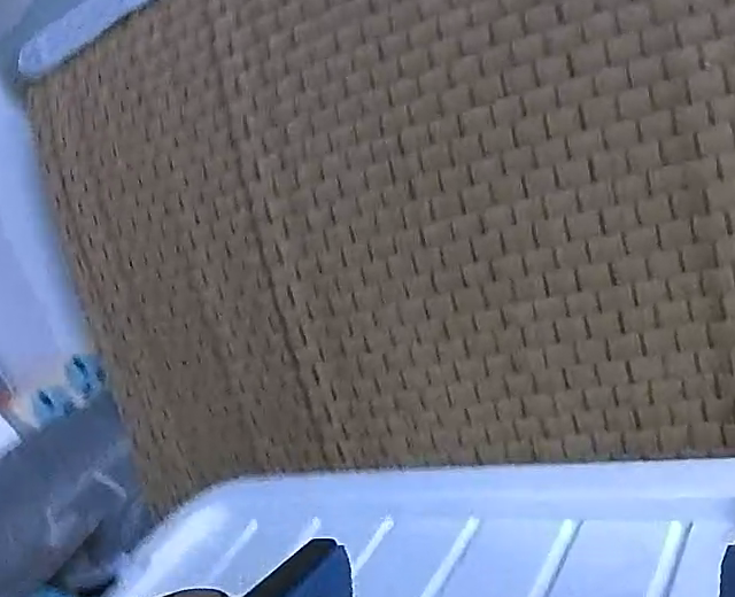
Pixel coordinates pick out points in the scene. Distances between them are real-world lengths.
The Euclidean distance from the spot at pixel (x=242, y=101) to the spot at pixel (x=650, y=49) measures 22.2 centimetres.
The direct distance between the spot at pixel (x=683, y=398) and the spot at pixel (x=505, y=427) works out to 9.8 centimetres.
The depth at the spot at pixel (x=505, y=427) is 43.3 centimetres.
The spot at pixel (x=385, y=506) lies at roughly 27.5 centimetres from the camera.
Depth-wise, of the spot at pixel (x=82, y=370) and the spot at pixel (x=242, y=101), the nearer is the spot at pixel (x=242, y=101).
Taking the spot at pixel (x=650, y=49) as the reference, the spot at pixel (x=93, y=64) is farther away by 18.1 centimetres.
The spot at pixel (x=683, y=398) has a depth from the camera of 37.1 centimetres.
